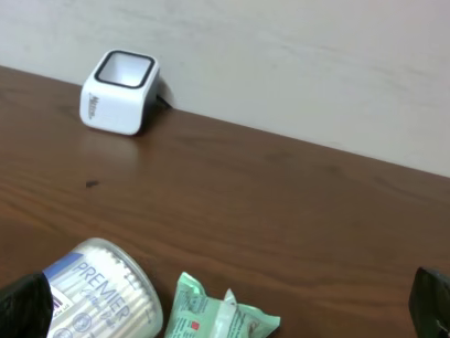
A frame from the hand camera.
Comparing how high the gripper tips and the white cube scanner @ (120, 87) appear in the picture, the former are lower.
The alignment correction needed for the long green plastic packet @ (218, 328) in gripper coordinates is 4 mm to the left and 123 mm down.
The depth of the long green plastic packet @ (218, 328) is 238 mm.
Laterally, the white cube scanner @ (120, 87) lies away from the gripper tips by 144 mm to the left.
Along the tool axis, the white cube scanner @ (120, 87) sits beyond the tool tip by 418 mm.
